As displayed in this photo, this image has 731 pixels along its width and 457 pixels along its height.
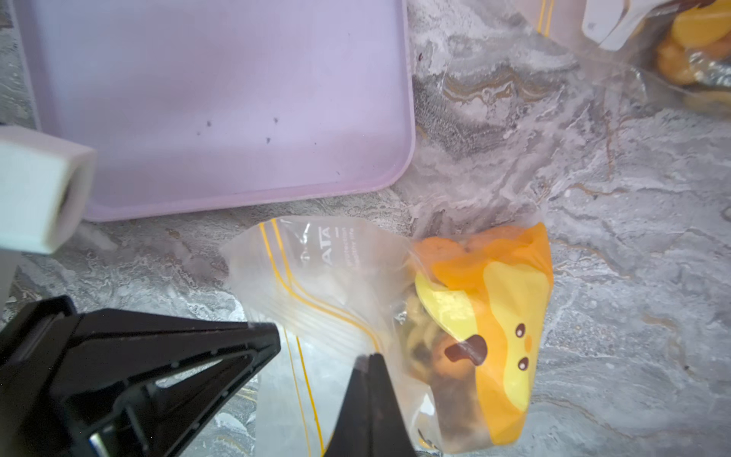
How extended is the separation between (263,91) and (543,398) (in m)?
0.32

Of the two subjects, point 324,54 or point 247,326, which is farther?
point 324,54

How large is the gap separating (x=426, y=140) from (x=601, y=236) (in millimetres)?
155

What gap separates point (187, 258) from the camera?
208 millimetres

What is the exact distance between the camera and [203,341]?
4.61 inches

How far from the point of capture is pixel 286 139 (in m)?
0.19

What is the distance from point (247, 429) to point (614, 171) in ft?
1.17

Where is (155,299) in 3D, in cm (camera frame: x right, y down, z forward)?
(-17.4, 5.8, 21.2)

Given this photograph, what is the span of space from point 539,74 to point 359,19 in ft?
0.45

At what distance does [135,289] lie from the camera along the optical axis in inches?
8.31

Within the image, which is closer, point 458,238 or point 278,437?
point 458,238

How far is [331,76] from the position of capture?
0.19 meters

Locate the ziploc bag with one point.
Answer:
(336, 285)

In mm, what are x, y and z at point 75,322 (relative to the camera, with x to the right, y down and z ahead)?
(-120, 38, 106)

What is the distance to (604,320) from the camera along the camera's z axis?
0.680 feet

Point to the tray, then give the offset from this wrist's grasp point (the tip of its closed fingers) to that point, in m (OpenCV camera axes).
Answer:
(237, 79), offset (-0.095, -0.150, 0.094)

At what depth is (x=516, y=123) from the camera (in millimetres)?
193

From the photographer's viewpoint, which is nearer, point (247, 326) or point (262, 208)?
point (247, 326)

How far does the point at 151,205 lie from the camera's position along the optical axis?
19.9 cm
